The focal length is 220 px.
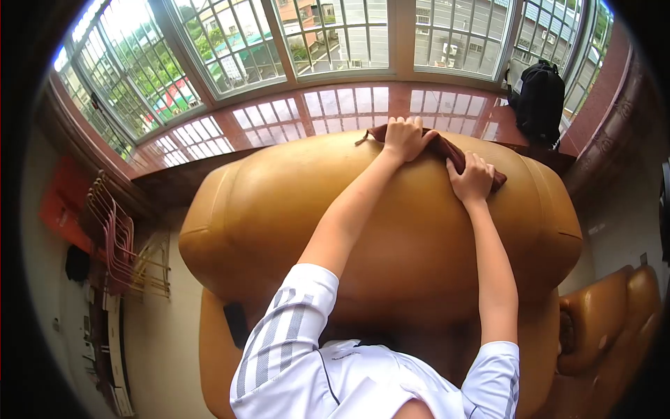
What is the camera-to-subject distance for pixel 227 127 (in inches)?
61.34

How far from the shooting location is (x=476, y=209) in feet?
1.06

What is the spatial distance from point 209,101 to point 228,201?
55.48 inches

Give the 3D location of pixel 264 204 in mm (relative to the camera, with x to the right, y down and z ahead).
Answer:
(-175, -15, 425)

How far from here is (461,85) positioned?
1097mm

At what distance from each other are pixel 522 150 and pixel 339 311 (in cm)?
121.2

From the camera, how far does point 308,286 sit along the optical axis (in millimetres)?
199

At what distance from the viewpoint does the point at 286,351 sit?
149mm

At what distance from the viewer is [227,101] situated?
1292mm

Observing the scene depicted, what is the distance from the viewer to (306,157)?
0.44 m

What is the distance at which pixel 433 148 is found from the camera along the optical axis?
40.1 centimetres

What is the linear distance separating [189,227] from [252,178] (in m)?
0.28

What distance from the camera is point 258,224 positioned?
423mm

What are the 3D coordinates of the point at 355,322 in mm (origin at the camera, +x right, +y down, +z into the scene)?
(19, 310, 549)

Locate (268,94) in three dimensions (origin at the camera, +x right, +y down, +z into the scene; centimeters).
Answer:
(-56.2, -82.8, 127.7)

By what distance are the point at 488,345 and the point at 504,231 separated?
0.27 metres

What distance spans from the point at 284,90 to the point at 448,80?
1080mm
